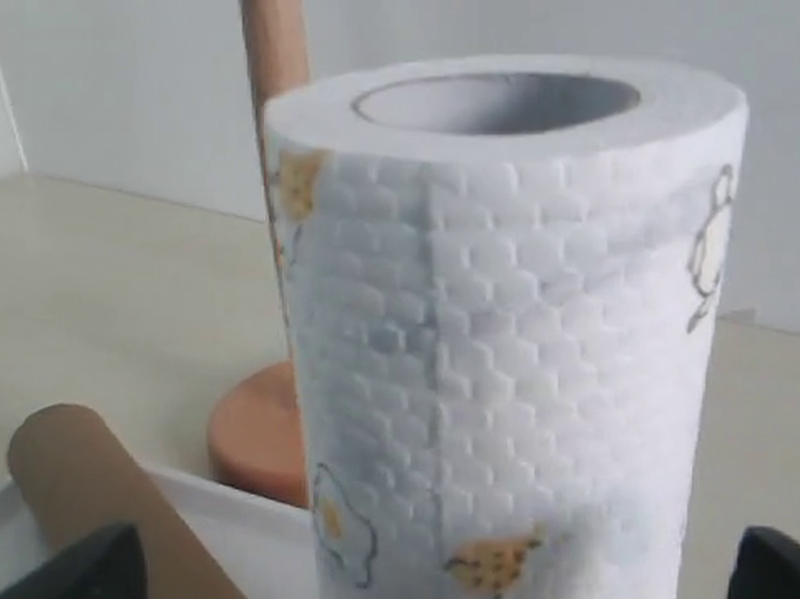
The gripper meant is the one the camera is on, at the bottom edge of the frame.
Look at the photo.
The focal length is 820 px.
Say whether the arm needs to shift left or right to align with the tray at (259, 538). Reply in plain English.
I'd say left.
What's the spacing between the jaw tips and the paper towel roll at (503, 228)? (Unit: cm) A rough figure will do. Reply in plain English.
It measures 5 cm.
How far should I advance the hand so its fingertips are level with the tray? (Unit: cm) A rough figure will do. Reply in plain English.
25 cm or so.
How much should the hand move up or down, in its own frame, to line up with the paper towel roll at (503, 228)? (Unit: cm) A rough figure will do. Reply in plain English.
Shift 5 cm up.
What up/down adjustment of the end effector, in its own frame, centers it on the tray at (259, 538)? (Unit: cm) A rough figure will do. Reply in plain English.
Shift 15 cm down.
